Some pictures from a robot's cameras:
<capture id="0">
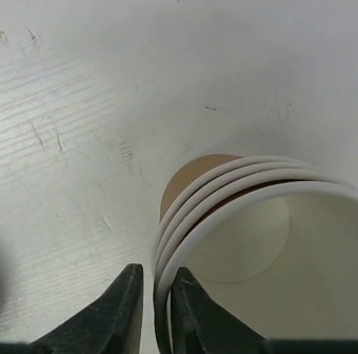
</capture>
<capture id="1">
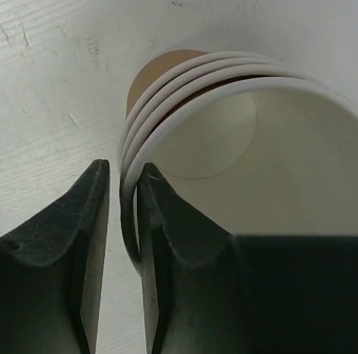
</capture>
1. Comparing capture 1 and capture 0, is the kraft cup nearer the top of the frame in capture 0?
no
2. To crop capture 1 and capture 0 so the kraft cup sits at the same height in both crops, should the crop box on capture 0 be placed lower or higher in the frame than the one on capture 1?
lower
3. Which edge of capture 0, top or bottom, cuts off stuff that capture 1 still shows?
bottom
